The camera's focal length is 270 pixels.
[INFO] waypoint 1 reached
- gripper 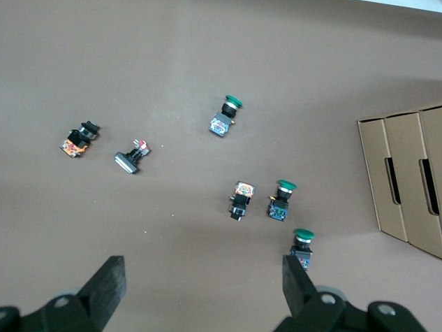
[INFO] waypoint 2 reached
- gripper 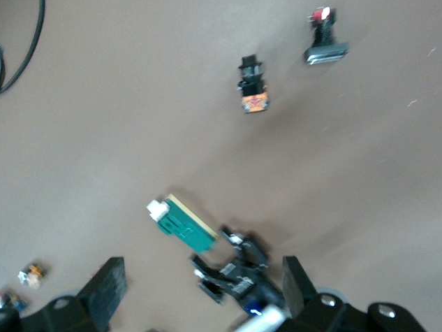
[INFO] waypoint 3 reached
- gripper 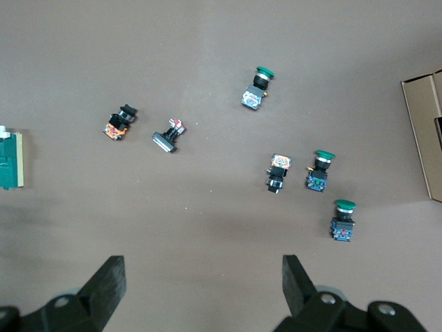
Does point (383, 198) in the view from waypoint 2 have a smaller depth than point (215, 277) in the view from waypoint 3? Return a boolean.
True
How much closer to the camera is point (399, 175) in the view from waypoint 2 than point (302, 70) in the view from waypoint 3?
0.109 m
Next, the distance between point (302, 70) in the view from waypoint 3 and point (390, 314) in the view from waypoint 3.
Roughly 0.509 m
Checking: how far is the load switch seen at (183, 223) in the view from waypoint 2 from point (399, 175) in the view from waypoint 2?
Roughly 0.360 m
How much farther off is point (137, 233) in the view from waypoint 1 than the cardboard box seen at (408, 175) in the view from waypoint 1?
Roughly 0.117 m
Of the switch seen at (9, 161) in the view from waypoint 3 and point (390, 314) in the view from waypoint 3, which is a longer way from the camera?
The switch seen at (9, 161) in the view from waypoint 3
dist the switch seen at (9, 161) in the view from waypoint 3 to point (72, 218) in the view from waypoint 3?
Roughly 0.179 m
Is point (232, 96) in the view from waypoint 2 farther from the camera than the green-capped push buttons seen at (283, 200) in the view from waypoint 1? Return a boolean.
False
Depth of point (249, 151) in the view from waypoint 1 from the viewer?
Roughly 0.557 m
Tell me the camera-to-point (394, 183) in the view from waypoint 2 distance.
Roughly 0.429 m
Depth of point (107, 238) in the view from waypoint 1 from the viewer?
Roughly 0.561 m
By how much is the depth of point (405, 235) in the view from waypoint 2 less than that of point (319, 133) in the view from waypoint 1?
0.096 m
